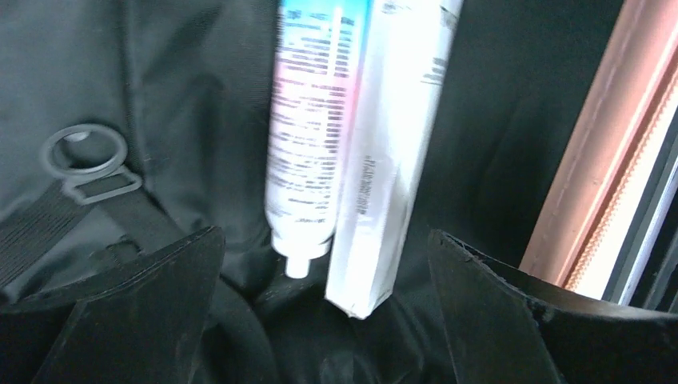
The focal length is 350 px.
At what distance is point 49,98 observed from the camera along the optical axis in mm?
175

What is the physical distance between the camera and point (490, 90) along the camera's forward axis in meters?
0.162

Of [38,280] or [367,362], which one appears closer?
[367,362]

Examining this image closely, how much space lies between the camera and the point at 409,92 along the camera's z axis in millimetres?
150

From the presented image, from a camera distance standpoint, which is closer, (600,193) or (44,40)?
(600,193)

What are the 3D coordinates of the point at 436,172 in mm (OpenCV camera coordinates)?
(52, -13, 181)

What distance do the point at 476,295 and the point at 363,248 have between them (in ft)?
0.287

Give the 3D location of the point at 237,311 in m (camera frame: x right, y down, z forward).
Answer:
(-0.059, 0.068, 0.205)

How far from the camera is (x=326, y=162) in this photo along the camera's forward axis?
165 millimetres

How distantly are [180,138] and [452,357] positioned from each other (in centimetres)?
16.5

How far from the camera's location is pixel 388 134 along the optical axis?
157 mm

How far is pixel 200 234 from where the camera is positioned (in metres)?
0.130

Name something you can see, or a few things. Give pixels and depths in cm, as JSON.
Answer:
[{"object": "white tube", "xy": [308, 144], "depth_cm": 16.3}, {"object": "white box", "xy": [384, 177], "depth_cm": 16.5}]

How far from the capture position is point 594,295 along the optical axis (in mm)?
261

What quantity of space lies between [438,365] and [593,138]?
0.124 metres

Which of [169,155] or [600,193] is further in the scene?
[169,155]

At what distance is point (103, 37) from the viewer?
0.166m

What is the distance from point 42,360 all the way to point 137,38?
0.157m
